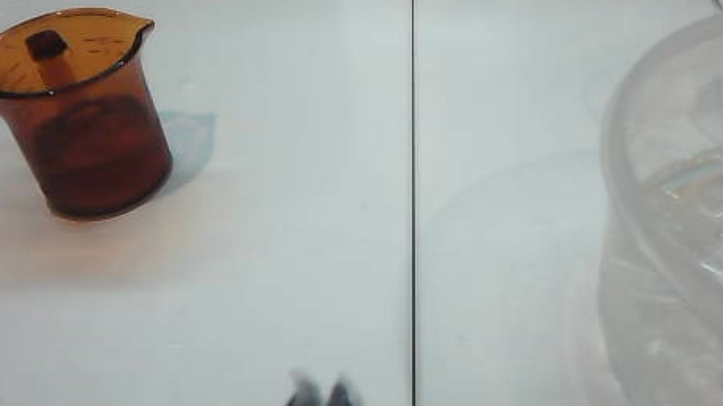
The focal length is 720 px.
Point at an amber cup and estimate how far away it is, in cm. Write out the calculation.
Pixel: (76, 112)
Edges: (47, 13), (75, 220)
Span in pixels = √((75 − 47)² + (220 − 13)²) = 209 px
Actual span ≈ 8.0 cm
Depth = focal length × actual span ÷ span in pixels = 720 × 8.0 ÷ 209 = 27.6 cm
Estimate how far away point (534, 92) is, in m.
0.324
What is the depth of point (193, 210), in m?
0.279
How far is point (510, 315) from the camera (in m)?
0.234
